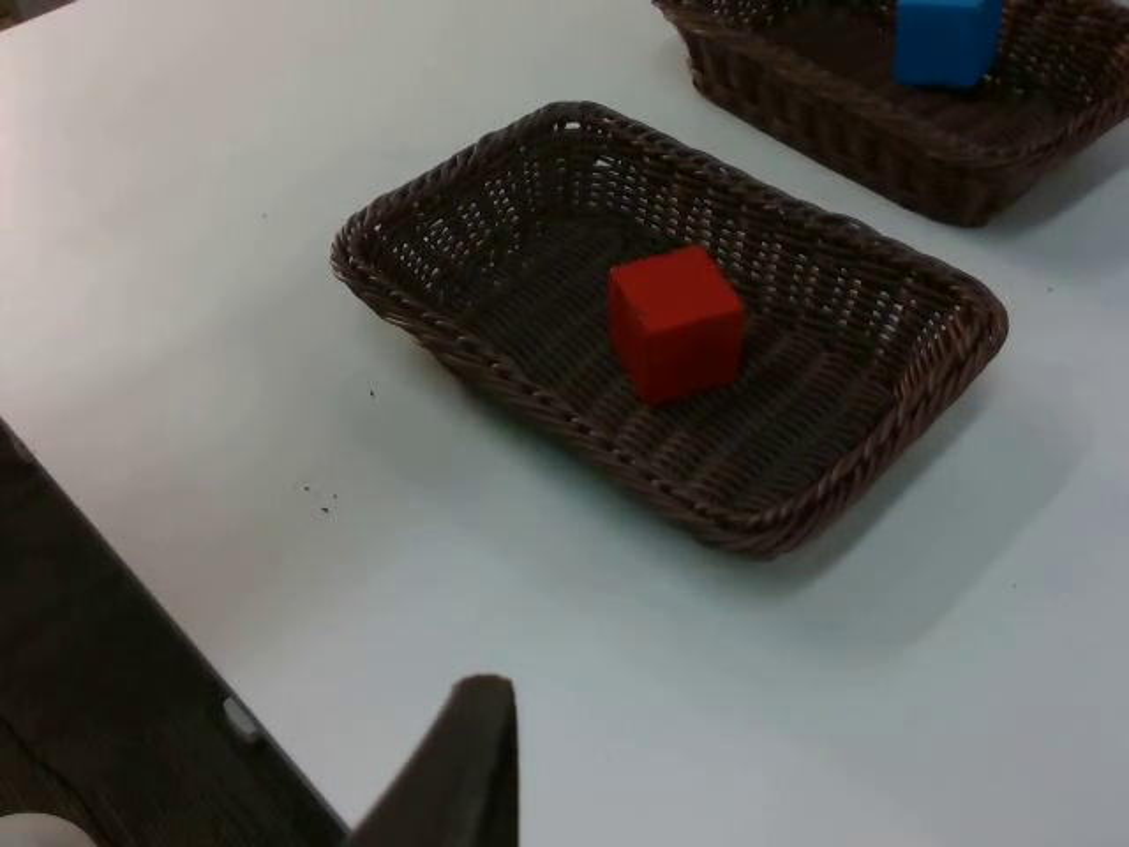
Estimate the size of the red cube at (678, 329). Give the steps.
Physical size ≈ 6.8 cm
Edge pixels: (658, 256), (696, 392)
Apparent size = sqrt((696 - 658)^2 + (392 - 256)^2) = 141 px
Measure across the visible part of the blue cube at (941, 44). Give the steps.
Physical size ≈ 5.9 cm
Edge pixels: (897, 44), (997, 44)
Apparent size = 997 - 897 = 100 px
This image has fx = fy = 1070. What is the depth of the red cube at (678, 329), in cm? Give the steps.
Distance from the camera = focal length * physical size / apparent size = 1070 * 6.8 / 141 = 51.6 cm
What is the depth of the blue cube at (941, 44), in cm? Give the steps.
Distance from the camera = focal length * physical size / apparent size = 1070 * 5.9 / 100 = 63.1 cm
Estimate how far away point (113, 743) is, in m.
1.233
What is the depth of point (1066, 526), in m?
0.480
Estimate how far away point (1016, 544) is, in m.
0.476
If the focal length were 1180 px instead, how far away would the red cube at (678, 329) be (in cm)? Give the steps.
Distance from the camera = focal length * physical size / apparent size = 1180 * 6.8 / 141 = 56.9 cm
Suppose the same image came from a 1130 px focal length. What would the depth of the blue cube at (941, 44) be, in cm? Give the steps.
Distance from the camera = focal length * physical size / apparent size = 1130 * 5.9 / 100 = 66.7 cm
